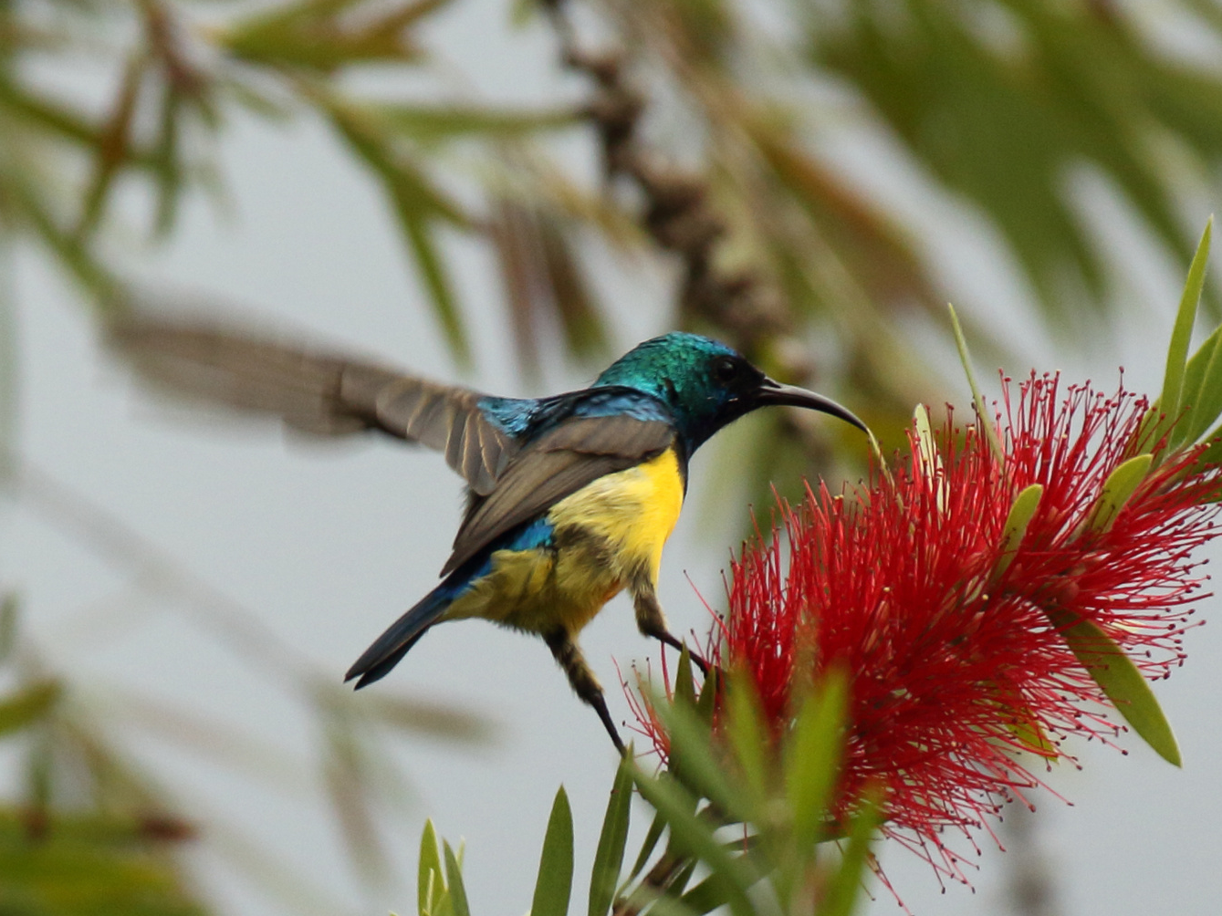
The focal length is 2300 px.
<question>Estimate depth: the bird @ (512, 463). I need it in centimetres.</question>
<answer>About 38.2 centimetres from the camera.</answer>
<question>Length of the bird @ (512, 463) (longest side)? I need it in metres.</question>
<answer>I'd say 0.127 metres.</answer>
